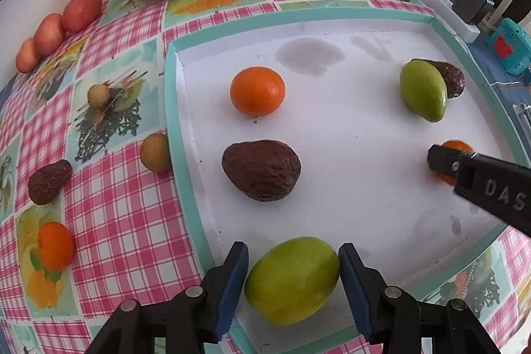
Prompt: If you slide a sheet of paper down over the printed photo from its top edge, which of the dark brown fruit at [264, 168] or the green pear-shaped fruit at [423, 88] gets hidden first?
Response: the green pear-shaped fruit

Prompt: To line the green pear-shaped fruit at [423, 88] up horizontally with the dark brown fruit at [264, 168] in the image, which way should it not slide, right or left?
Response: right

